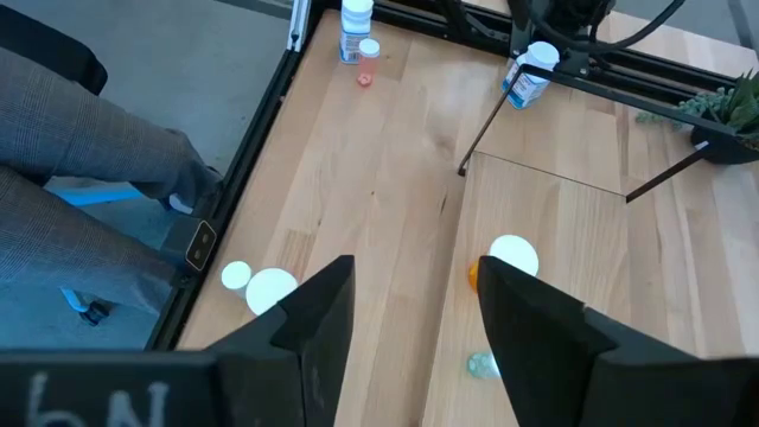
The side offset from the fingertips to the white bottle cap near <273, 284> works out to 0.11 meters to the left.
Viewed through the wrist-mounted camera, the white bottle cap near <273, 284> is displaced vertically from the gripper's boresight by 0.13 meters down.
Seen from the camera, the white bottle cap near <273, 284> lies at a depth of 0.35 meters.
